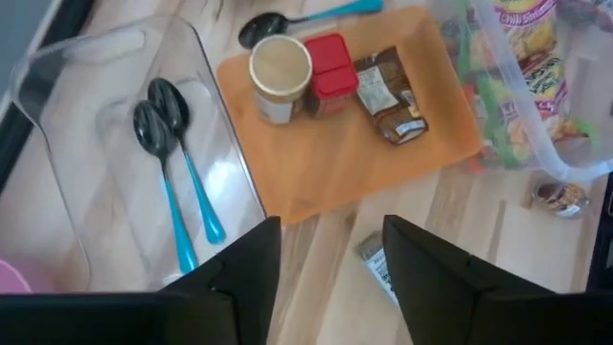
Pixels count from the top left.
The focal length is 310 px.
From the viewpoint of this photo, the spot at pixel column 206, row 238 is 37.1 cm away.
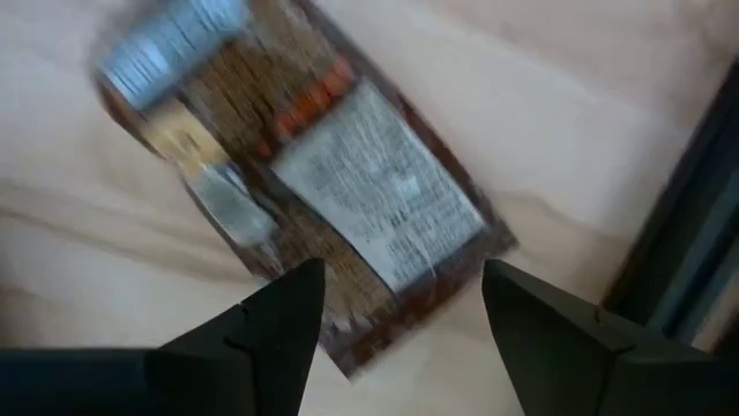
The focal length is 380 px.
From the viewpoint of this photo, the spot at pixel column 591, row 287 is 14.4 cm away.
